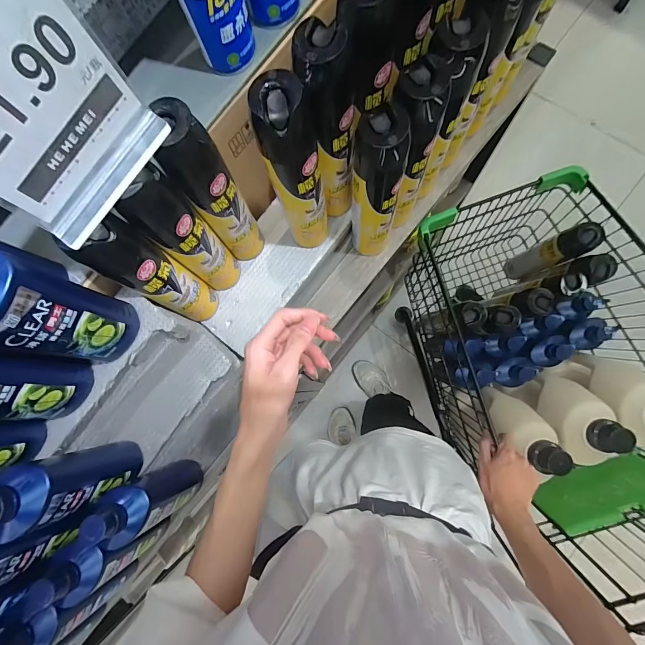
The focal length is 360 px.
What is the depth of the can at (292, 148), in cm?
46.9
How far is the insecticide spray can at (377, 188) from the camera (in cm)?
49.8
